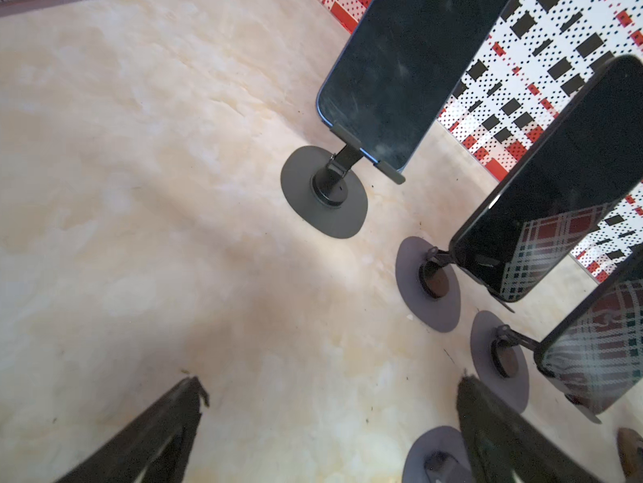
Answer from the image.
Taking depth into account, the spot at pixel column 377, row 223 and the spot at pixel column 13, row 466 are 24 cm apart.
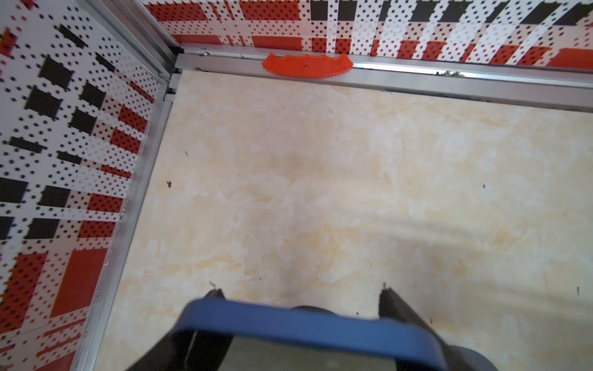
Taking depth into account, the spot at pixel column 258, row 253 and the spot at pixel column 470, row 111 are 27 cm apart.
